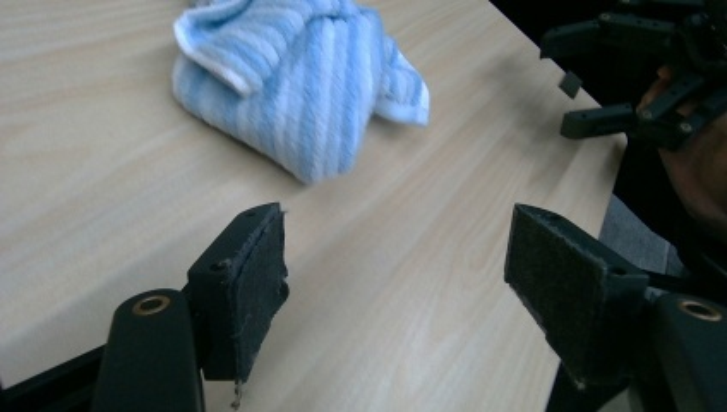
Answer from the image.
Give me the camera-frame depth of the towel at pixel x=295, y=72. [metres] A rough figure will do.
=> 0.17 metres.
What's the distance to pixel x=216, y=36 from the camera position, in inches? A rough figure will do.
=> 7 inches.
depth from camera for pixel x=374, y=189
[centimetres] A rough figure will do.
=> 21 centimetres.
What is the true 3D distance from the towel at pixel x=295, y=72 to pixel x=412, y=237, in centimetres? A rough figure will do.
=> 10 centimetres.
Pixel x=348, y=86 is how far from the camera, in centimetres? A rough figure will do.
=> 17 centimetres.
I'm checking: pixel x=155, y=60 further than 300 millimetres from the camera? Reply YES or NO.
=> NO.
